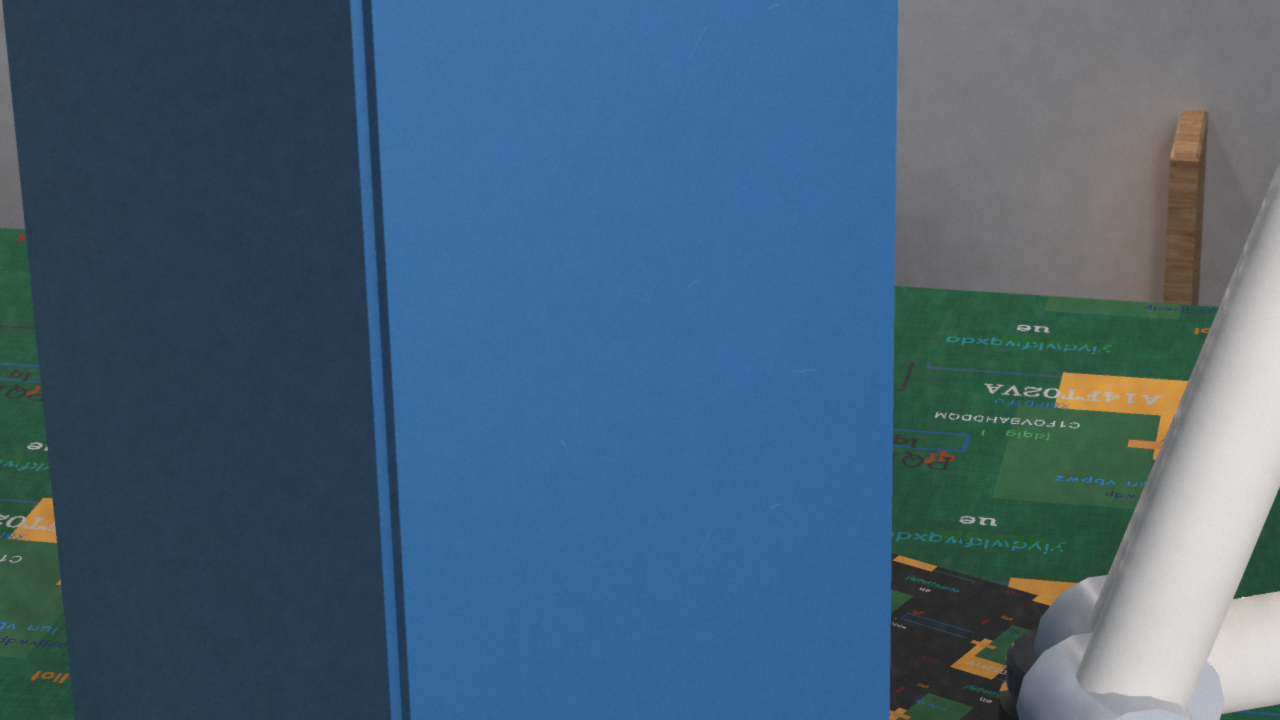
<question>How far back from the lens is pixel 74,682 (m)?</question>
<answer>1.47 m from the camera.</answer>
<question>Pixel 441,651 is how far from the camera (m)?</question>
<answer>I'd estimate 1.02 m.</answer>
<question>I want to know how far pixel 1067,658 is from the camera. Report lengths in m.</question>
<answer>That's 1.23 m.</answer>
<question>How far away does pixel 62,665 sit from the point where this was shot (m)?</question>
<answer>The camera is 1.55 m from pixel 62,665.</answer>
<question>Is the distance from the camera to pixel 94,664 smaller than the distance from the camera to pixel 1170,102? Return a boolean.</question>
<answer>True</answer>
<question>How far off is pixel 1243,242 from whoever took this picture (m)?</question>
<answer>About 4.00 m from the camera.</answer>
